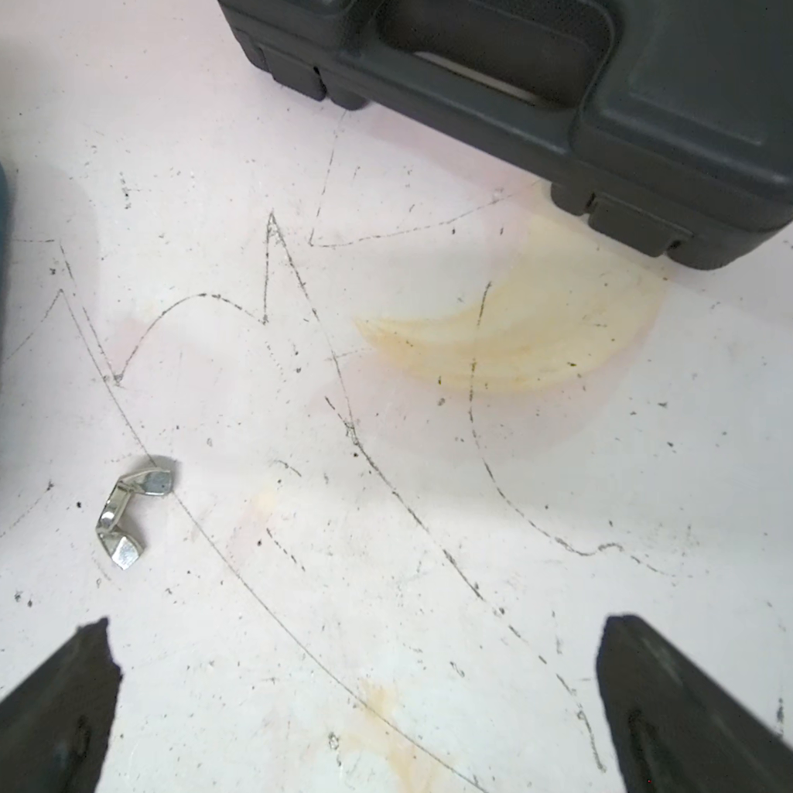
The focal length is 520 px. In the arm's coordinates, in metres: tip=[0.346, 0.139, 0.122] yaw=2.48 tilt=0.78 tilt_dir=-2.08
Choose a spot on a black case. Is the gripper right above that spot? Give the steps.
Black case: at (648, 46)
Where the gripper would land: (397, 585)
Offset right in the picture ≈ 0.084 m
Offset up in the picture ≈ 0.151 m
Picture right, in the arm's axes = (cos(yaw), sin(yaw)) = (cos(2.48), sin(2.48)) = (-0.789, 0.614)
Picture up, in the arm's axes = (-sin(yaw), cos(yaw)) = (-0.614, -0.789)
Move = offset right × picture right + offset up × picture up = 0.084 × (-0.789, 0.614) + 0.151 × (-0.614, -0.789) = (-0.159, -0.068) m
Target = tip + move = (0.346, 0.139) + (-0.159, -0.068) = (0.187, 0.071) m
Length of the move = √((-0.159)² + (-0.068)²) = 0.173 m
Lined up (within 0.02 m)? 0.173 ≥ 0.02, so no
